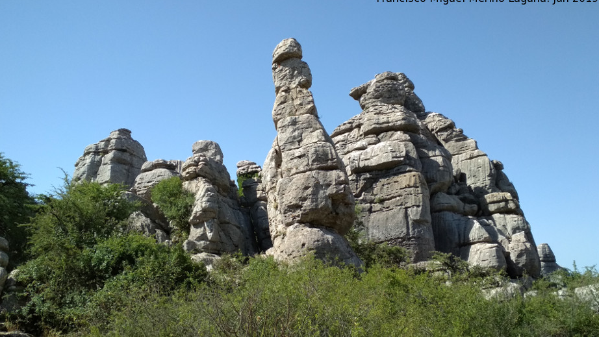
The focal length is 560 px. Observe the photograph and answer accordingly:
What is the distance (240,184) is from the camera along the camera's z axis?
32.9m

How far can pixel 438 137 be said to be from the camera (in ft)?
120

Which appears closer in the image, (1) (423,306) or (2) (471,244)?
(1) (423,306)

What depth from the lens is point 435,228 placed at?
27401 millimetres

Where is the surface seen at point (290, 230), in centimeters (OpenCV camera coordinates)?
(-28, 199, 1822)

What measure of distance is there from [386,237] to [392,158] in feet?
13.8

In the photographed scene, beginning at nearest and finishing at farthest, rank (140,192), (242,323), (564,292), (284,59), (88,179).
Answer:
(242,323)
(564,292)
(284,59)
(140,192)
(88,179)

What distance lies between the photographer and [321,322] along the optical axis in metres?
9.40

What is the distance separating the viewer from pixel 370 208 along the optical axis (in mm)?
27050

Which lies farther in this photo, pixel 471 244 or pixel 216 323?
pixel 471 244

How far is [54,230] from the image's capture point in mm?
18181

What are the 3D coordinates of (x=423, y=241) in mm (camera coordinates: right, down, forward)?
(5461, 3209, 24804)

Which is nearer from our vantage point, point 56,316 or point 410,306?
point 410,306

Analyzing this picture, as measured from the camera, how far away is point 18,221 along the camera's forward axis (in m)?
21.1

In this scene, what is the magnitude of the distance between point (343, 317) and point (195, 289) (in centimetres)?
720

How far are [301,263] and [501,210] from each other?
60.0 ft

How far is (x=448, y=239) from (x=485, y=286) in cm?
746

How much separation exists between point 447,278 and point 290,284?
31.0ft

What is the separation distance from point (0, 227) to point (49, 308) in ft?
24.5

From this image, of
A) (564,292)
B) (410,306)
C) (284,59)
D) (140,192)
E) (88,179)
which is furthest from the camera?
(88,179)

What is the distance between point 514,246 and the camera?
2614 cm

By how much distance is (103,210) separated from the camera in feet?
64.9

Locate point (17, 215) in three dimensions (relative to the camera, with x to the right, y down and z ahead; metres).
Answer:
(-10.62, 1.76, 21.35)
